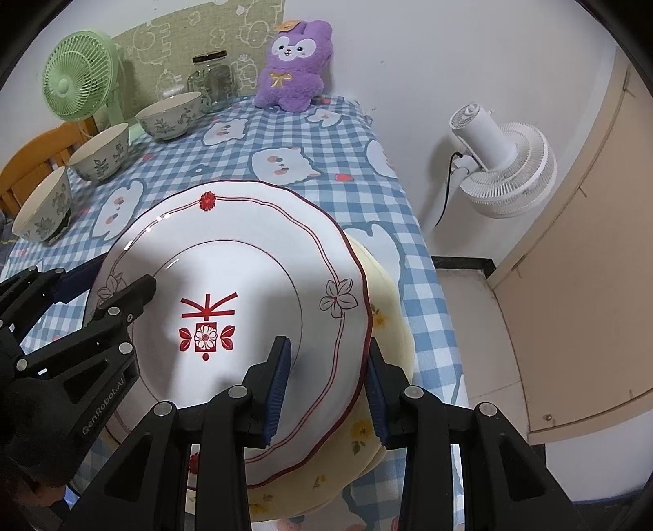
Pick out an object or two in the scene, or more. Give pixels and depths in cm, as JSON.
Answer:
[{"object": "white fan", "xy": [502, 163], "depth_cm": 41.5}, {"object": "cream floral plate", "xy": [396, 335], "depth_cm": 13.3}]

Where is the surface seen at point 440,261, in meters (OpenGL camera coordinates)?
(0.557, 0.094, -1.109)

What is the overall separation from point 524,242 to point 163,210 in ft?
4.09

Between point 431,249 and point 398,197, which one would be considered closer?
point 398,197

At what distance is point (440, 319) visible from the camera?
0.613 ft

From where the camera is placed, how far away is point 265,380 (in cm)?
8.2

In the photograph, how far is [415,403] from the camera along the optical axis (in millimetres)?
69

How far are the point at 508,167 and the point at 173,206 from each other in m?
0.61

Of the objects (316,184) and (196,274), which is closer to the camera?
(196,274)

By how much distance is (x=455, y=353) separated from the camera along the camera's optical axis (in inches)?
6.76

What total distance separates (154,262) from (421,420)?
17.2 centimetres

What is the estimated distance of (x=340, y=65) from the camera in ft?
1.36

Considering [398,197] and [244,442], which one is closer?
[244,442]

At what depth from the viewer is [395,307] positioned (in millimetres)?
143

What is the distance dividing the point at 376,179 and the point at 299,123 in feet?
0.65

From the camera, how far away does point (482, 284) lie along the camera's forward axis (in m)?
1.13

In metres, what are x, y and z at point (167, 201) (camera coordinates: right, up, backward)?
(-0.107, 0.054, -0.141)

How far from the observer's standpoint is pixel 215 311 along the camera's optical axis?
141 mm
